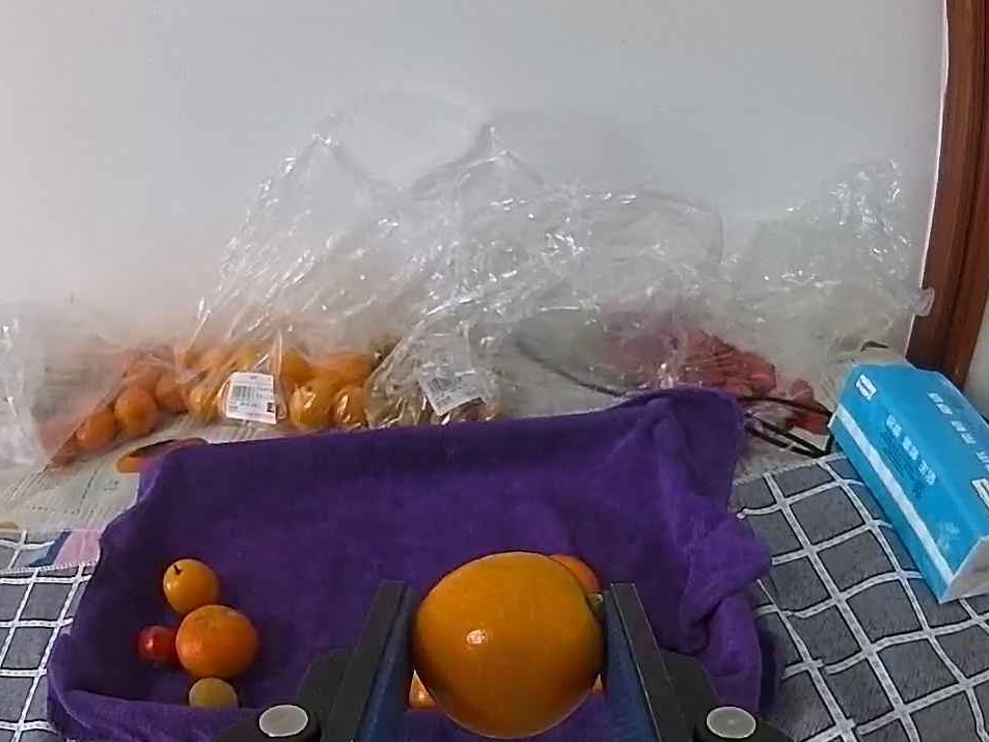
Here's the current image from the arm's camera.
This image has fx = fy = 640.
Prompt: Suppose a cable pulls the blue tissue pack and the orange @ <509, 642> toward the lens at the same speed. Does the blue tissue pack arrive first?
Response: no

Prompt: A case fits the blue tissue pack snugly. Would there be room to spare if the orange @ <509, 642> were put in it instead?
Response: yes

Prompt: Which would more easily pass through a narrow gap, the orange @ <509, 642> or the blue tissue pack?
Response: the orange

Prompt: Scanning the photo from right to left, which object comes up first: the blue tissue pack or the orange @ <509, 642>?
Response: the blue tissue pack

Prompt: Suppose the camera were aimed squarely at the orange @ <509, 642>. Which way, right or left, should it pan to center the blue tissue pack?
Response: right

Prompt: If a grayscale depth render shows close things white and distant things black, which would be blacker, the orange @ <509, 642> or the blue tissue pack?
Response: the blue tissue pack

